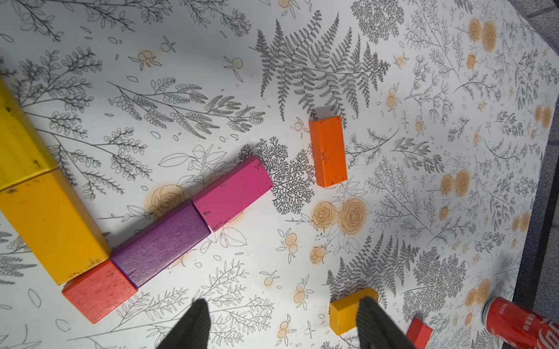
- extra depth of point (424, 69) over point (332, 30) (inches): 3
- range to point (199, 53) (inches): 7
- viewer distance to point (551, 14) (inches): 17
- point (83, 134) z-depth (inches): 6
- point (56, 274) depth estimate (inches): 6
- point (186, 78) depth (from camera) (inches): 7
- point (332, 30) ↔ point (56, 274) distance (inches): 11
